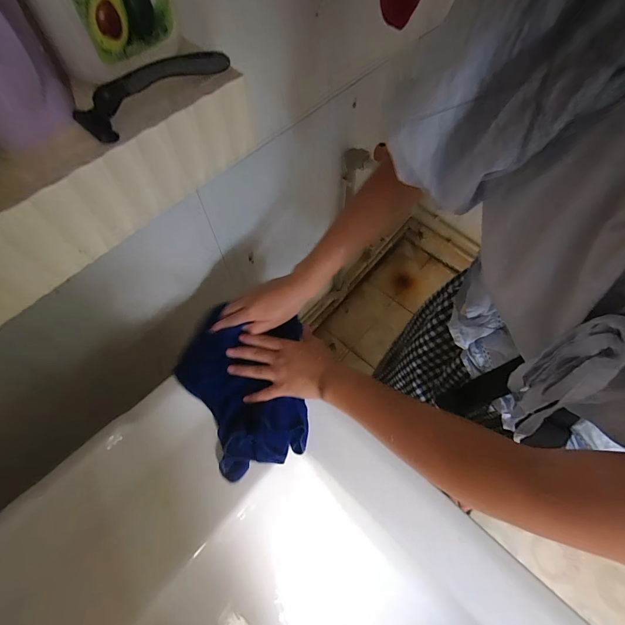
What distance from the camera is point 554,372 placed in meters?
0.220

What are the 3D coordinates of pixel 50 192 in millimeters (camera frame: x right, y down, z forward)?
(-188, -87, 238)

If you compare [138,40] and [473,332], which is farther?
[473,332]

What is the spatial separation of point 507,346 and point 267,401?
287 mm

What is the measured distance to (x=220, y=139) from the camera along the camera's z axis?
1.057 ft

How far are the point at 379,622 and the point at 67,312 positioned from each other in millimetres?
596

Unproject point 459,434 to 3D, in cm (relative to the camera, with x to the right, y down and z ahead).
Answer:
(12.5, 10.4, 28.1)

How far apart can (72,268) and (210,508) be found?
30.6cm

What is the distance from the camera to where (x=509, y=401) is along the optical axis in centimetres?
36.6

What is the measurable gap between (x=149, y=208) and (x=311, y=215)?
0.472 metres

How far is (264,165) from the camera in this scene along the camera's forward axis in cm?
57.9

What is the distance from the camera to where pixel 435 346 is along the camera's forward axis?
515 mm

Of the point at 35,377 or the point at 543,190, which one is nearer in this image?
the point at 543,190

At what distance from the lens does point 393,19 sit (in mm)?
383

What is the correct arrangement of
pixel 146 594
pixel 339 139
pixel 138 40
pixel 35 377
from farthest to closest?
pixel 339 139, pixel 35 377, pixel 146 594, pixel 138 40

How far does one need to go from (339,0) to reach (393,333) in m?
1.031

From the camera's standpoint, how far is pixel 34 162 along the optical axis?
0.244m

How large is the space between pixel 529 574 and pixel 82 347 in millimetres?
625

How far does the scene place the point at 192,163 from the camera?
12.37 inches

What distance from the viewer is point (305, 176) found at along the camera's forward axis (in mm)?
673

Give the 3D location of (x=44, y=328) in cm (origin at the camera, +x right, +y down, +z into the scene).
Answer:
(-36.0, 2.1, 44.4)

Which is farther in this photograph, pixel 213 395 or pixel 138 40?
pixel 213 395

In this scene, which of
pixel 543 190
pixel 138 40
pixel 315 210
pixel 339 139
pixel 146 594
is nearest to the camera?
pixel 543 190
